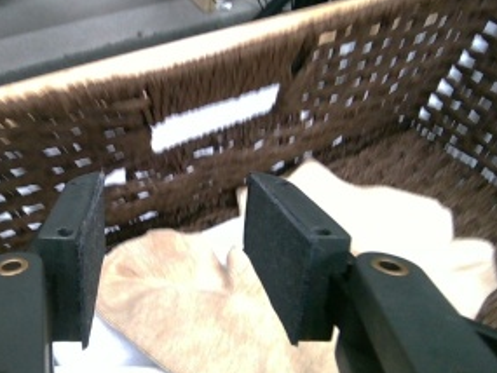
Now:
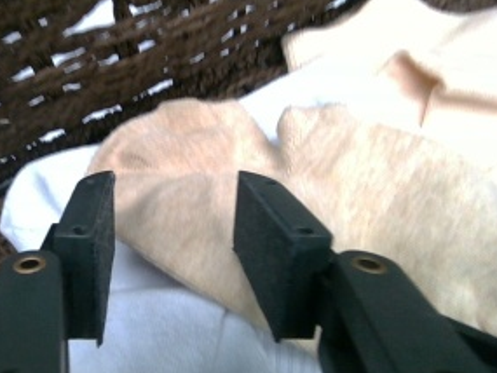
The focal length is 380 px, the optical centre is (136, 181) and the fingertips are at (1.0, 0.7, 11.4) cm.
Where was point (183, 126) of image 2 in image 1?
[163, 249]
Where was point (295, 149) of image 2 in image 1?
[237, 274]
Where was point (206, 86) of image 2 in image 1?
[181, 217]
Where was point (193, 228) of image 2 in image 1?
[165, 324]
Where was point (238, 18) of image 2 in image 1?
[206, 178]
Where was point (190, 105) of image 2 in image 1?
[169, 234]
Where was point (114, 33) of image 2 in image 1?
[124, 188]
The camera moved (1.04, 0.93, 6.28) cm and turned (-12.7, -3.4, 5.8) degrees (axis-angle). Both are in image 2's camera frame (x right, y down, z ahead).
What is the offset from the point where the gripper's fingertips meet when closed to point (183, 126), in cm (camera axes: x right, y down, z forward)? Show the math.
Match in image 1: (163, 249)
Lens distortion: small
Without the rotation = (163, 249) rotated by (12.7, 3.4, -5.8) degrees = (188, 160)
Parallax in y = 160 - 126 = 34 px
Pixels from centre = 160 - 181 = -21 px
Depth = (focal length × move down - pixels from centre × move ahead) / parallax = (380 × 0.93 - (-21) × 6.28) / 34 = (353.4 - (-131.88)) / 34 = 485.28 / 34 = 14.3 cm
Right of the camera = (x - centre x) × depth / focal length = (183 - 136) × 14.3 / 380 = 1.8 cm
Down from the camera = (y - centre y) × depth / focal length = (126 - 181) × 14.3 / 380 = -2.1 cm
From the fingertips = (right, down, depth) - fingertips = (1.8, -2.1, 14.3) - (1.0, 0.7, 11.4) = (0.8, -2.8, 2.9) cm
Is that point where the fingertips would close? no
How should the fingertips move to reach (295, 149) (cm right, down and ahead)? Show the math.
Match in image 1: (237, 274)
Lens distortion: small
Without the rotation = (237, 274) rotated by (12.7, 3.4, -5.8) degrees = (263, 177)
Parallax in x = 263 - 295 = -32 px
Pixels from centre = 263 - 136 = 127 px
Depth = (focal length × move right - pixels from centre × move ahead) / parallax = (380 × 1.04 - 127 × 6.28) / (-32) = (395.2 - 797.56) / (-32) = -402.36 / (-32) = 12.6 cm
Right of the camera = (x - centre x) × depth / focal length = (295 - 136) × 12.6 / 380 = 5.3 cm
Down from the camera = (y - centre y) × depth / focal length = (149 - 181) × 12.6 / 380 = -1.1 cm
From the fingertips = (right, down, depth) - fingertips = (5.3, -1.1, 12.6) - (1.0, 0.7, 11.4) = (4.3, -1.8, 1.2) cm
Is that point where the fingertips would close? no
